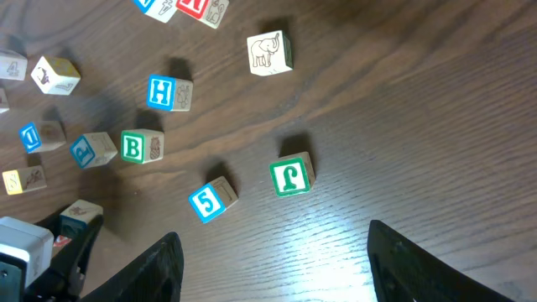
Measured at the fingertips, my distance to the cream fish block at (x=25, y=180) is three hundred ninety-five millimetres.
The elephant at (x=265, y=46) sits one hundred seventy-two millimetres from the gripper's fingertips.
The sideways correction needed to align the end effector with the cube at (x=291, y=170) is twenty-one millimetres to the right.
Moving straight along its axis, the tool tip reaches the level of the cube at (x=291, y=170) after one hundred twenty-eight millimetres.
